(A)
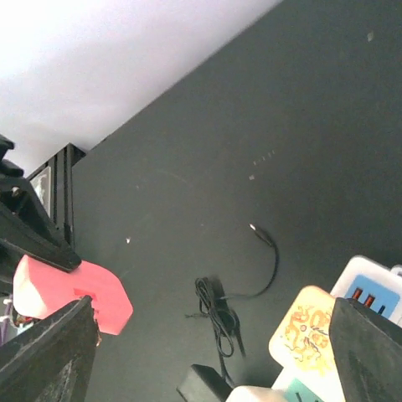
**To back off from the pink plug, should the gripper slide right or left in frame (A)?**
right

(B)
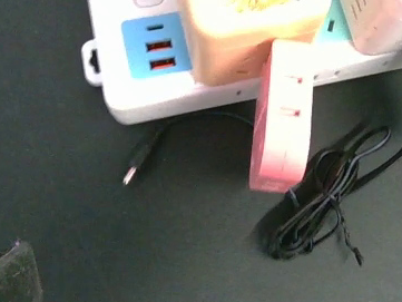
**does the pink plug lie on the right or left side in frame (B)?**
right

